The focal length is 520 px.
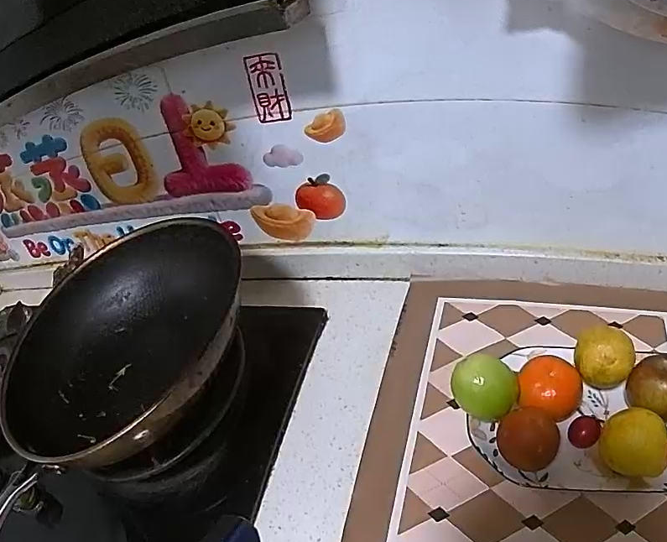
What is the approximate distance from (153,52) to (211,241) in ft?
0.685

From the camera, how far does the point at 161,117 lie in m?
0.582

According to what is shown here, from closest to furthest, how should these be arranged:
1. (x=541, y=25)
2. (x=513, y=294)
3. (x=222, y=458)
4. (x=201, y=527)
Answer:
(x=541, y=25) → (x=201, y=527) → (x=222, y=458) → (x=513, y=294)

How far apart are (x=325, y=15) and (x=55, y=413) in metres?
0.485

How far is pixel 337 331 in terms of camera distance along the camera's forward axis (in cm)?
59.2

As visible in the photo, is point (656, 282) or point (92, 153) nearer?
point (656, 282)

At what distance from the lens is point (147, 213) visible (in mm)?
695

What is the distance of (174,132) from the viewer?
1.947 feet

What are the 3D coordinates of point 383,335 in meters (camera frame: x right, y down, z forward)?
(0.055, 0.072, 0.570)

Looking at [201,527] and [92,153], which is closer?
[201,527]

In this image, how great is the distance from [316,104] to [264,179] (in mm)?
125

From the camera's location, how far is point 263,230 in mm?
665

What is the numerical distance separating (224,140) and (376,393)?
0.336m

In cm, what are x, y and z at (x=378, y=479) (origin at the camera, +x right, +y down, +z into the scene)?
(3.7, 18.8, 43.7)

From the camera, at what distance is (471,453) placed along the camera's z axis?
0.432m

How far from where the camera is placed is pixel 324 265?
0.658m

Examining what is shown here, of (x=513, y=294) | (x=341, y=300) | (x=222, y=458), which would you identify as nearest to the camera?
(x=222, y=458)

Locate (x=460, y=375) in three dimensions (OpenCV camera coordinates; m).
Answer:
(0.106, 0.087, 0.414)

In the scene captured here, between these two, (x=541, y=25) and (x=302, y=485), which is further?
(x=302, y=485)

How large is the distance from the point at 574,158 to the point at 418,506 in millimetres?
370

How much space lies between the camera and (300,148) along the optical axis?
564mm

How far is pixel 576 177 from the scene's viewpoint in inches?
18.95

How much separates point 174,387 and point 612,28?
0.469m
